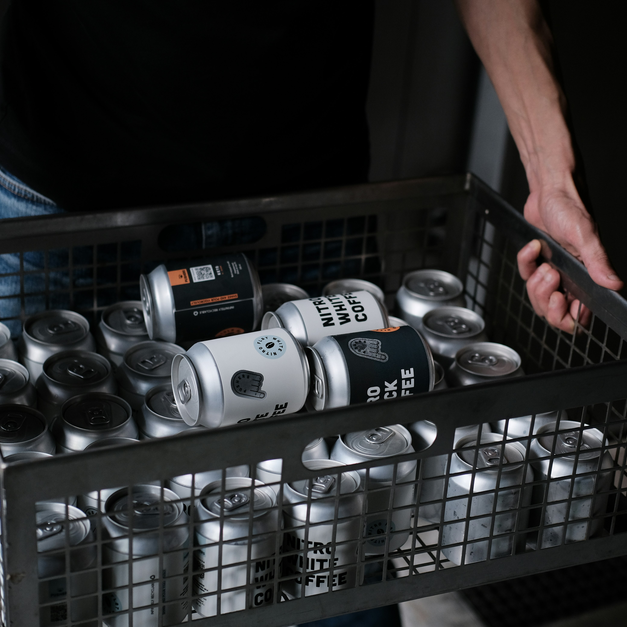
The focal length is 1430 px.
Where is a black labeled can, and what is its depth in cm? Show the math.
Pixel: (202, 299)
Opposite edges: (144, 307), (261, 290)
Apparent span = √((261 - 144)² + (307 - 290)²) = 118 px
True span ≈ 10.2 cm
Depth = focal length × true span / apparent span = 1430 × 10.2 / 118 = 123.6 cm
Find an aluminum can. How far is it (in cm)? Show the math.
Pixel: (240, 379)
Opposite edges: (173, 390), (307, 367)
Apparent span = √((307 - 173)² + (390 - 367)²) = 136 px
True span ≈ 10.4 cm
Depth = focal length × true span / apparent span = 1430 × 10.4 / 136 = 109.4 cm
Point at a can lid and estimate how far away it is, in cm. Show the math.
Pixel: (143, 509)
Opposite edges: (105, 505), (183, 511)
Apparent span = √((183 - 105)² + (511 - 505)²) = 78 px
True span ≈ 5.8 cm
Depth = focal length × true span / apparent span = 1430 × 5.8 / 78 = 106.3 cm
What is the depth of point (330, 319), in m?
1.21
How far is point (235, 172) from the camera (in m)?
1.38
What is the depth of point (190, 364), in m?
1.10
